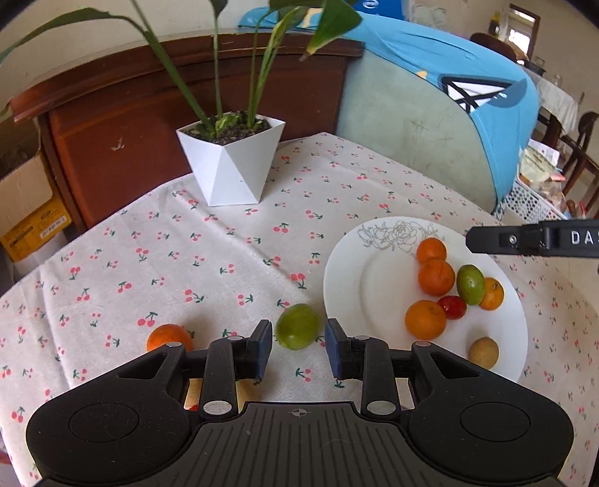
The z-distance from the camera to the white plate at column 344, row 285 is 0.218 m.
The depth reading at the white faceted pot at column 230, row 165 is 0.243 m.
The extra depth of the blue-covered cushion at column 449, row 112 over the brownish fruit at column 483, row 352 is 0.169 m.
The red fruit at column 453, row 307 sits 0.200 m from the camera.
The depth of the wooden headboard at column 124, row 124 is 0.213 m.
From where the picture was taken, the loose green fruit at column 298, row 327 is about 0.171 m away.
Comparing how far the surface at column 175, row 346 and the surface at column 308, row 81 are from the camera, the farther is the surface at column 308, row 81.
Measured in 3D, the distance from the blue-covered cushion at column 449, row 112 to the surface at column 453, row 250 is 0.232 m.
